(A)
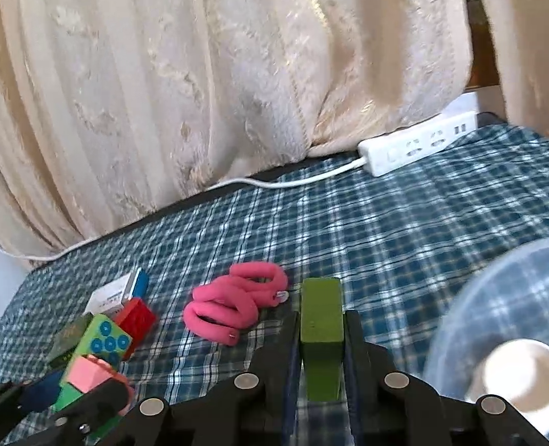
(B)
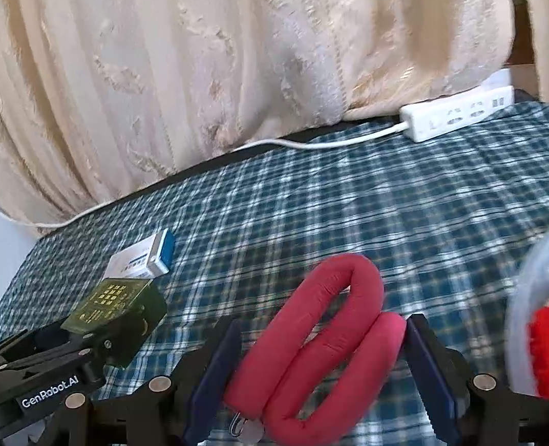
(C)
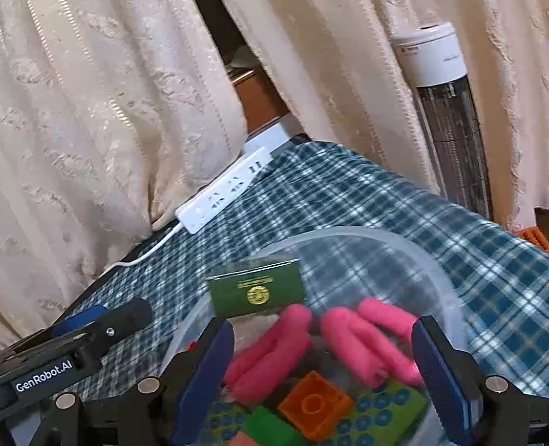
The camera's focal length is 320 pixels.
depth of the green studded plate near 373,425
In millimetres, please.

129

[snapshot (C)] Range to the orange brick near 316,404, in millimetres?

155

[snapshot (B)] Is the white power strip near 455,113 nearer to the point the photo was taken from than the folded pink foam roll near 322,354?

no

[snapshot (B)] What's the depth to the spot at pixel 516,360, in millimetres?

110

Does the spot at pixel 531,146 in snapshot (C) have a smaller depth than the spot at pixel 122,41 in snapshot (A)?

no

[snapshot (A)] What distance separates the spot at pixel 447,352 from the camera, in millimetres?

143

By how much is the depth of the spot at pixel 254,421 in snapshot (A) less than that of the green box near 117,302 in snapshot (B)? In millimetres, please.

133

